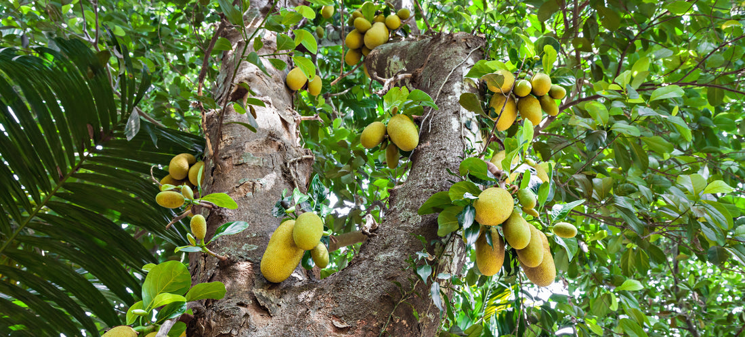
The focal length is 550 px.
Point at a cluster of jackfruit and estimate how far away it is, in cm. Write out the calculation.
Position in the image: (523, 99)
Edges: (489, 103), (565, 92)
Span in pixels = sqrt((565 - 489)**2 + (103 - 92)**2) = 77 px
Actual span ~ 53.6 cm
Distance from the camera = focal length * actual span / span in pixels = 550 * 53.6 / 77 = 382.9 cm
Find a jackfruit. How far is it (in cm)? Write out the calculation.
Position in the image: (281, 254)
Edges: (273, 282), (290, 220)
Span in pixels = sqrt((290 - 273)**2 + (282 - 220)**2) = 64 px
Actual span ~ 34.5 cm
Distance from the camera = focal length * actual span / span in pixels = 550 * 34.5 / 64 = 296.5 cm
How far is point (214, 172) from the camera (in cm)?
375.3
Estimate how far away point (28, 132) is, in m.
3.880
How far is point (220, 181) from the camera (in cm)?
367.4
